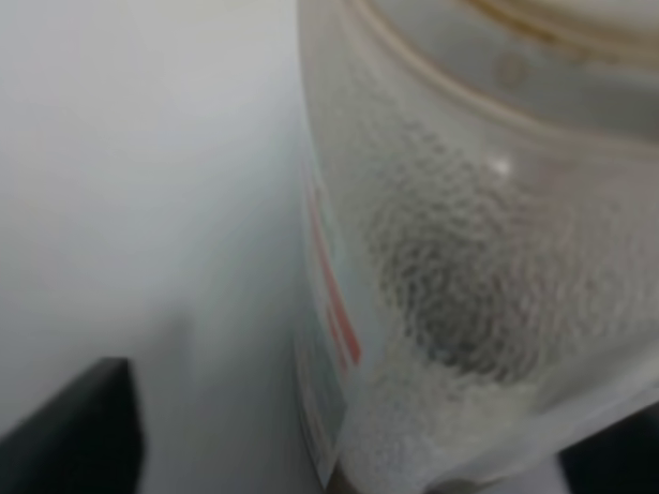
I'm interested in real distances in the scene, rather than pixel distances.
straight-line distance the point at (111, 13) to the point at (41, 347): 0.124 metres
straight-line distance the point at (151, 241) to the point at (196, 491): 0.069 metres
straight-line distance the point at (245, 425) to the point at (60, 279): 0.064 metres
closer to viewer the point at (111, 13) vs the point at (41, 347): The point at (41, 347)
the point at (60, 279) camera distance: 0.176 metres
